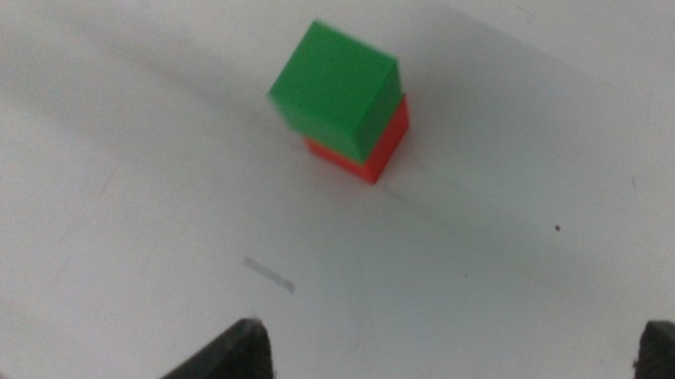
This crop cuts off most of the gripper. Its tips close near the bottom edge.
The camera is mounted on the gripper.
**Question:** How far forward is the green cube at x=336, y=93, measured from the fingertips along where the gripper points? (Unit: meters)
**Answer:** Approx. 0.215 metres.

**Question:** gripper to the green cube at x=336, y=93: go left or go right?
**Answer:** Left.

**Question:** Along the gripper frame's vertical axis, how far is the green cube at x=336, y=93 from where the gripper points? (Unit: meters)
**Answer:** 0.014 metres up.

